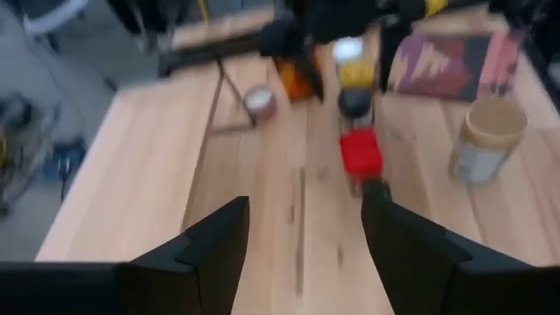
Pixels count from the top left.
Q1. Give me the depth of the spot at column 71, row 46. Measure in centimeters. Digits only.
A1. 280.3

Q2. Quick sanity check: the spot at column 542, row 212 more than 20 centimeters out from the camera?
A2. Yes

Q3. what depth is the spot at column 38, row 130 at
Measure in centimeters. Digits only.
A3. 216.4

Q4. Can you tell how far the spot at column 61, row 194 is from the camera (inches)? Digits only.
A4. 67.8

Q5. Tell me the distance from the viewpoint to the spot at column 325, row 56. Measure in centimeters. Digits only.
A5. 59.6

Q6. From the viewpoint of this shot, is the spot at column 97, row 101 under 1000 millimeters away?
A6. No

